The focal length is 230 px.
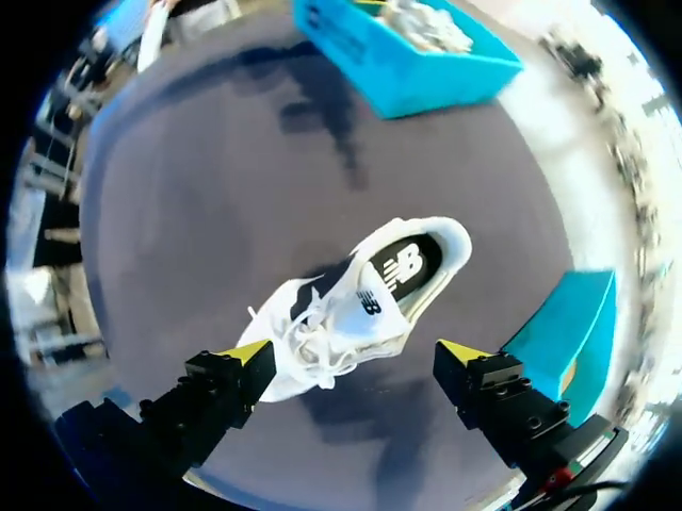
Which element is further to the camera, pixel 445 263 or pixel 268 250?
pixel 268 250

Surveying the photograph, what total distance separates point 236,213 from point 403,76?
26.9 centimetres

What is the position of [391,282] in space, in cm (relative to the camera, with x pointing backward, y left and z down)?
(-23.7, -3.8, 2.2)

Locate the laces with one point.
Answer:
[309,340]

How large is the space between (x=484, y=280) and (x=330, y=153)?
28.8cm

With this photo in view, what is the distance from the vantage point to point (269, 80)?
0.871 ft

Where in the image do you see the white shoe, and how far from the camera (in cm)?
[362,309], 16.1 cm

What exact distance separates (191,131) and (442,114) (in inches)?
16.70

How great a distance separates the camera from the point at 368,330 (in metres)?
0.157

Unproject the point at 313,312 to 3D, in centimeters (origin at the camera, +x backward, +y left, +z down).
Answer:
(-18.1, 3.5, 4.2)

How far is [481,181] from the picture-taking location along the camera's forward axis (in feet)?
1.016

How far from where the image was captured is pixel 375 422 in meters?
0.267

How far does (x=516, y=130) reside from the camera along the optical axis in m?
0.340

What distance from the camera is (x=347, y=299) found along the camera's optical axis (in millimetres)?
170

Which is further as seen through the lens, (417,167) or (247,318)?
(417,167)

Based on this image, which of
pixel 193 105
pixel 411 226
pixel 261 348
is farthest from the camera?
pixel 193 105

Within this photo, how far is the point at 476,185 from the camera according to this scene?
1.009 ft

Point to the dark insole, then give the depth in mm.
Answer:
[409, 266], 240 mm

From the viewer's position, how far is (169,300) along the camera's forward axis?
9.05 inches

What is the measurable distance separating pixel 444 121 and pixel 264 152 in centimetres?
29.3
